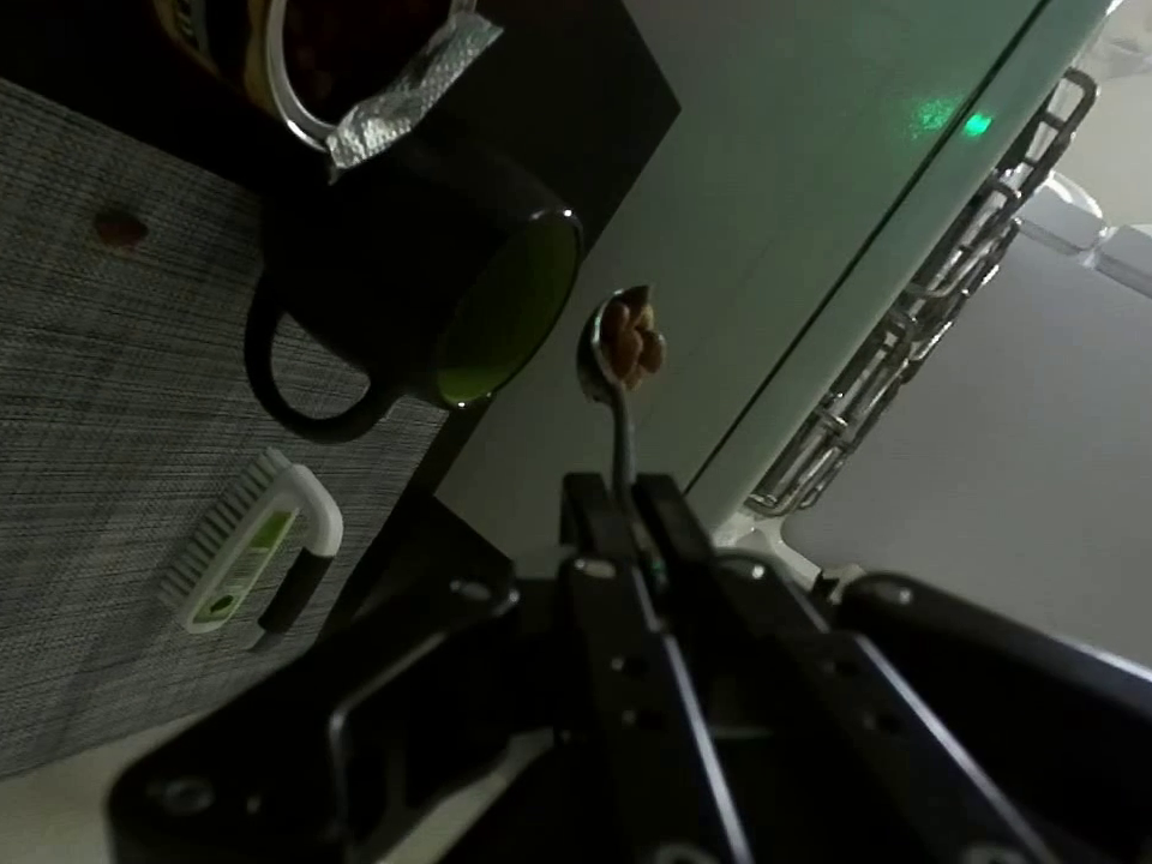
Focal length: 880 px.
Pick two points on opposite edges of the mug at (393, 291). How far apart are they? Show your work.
Physical span ≈ 13.8 cm
Opposite edges: (245, 363), (568, 207)
Span in pixels = √((568 − 245)² + (363 − 207)²) = 359 px
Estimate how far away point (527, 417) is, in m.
0.73
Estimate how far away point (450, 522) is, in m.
0.76
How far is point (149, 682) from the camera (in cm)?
50.5
